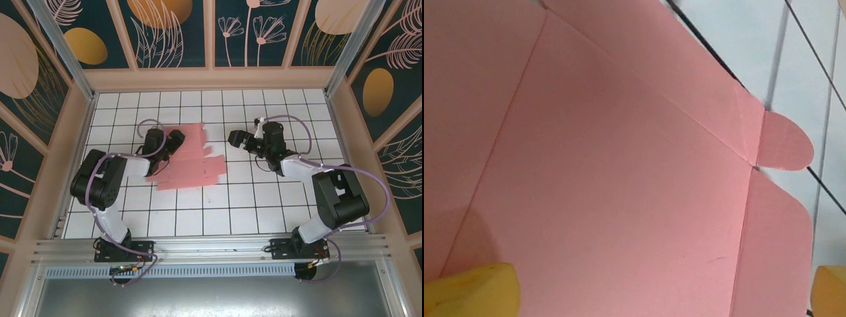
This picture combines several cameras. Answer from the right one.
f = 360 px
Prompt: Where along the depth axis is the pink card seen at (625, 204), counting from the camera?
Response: Its depth is about 13.5 cm.

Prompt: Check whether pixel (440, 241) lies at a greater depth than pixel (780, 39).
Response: no

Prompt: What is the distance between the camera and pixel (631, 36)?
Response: Looks like 14.1 cm.

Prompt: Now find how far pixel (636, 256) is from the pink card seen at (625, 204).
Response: Estimated: 2.1 cm.

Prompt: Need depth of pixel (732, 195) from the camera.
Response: It's roughly 18.8 cm from the lens.

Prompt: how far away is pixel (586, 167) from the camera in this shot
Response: It's about 12.4 cm away.

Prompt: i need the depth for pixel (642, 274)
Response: 13.9 cm from the camera.

